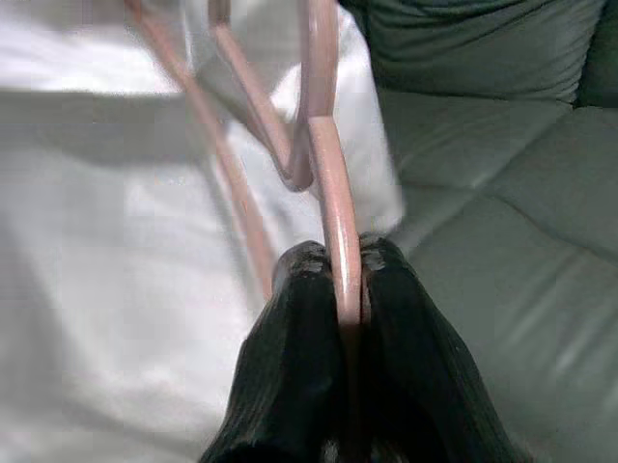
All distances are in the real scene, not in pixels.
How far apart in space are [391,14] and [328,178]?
91.2 centimetres

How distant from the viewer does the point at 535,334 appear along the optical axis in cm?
41.2

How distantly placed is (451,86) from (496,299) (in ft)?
1.725

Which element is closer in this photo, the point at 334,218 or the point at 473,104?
the point at 334,218

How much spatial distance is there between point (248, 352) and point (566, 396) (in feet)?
1.397

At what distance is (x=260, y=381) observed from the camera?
58 mm

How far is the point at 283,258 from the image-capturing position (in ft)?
0.244

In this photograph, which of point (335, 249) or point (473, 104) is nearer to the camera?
point (335, 249)

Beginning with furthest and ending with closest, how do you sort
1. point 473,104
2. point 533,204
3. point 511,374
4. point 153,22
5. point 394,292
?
point 473,104
point 533,204
point 511,374
point 153,22
point 394,292

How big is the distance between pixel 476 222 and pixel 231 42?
1.628 ft

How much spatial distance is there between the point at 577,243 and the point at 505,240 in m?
0.080

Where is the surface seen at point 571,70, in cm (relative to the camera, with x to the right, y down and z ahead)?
(44.7, -26.8, 66.8)

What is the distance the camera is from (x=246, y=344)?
6.2 centimetres

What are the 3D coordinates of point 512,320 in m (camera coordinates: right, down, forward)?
(0.223, 0.104, 0.431)

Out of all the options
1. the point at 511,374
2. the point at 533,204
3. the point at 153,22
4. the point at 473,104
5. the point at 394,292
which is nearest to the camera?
the point at 394,292

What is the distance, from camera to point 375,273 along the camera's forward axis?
7.2cm

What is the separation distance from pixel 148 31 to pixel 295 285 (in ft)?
0.502

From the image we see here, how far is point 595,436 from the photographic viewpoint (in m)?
0.352

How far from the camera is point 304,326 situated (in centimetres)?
6.1

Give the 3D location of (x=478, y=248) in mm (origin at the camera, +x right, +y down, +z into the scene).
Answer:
(223, 29, 518)

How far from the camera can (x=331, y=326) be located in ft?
0.205

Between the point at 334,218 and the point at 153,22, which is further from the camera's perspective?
the point at 153,22

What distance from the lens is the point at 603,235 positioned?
47.3cm
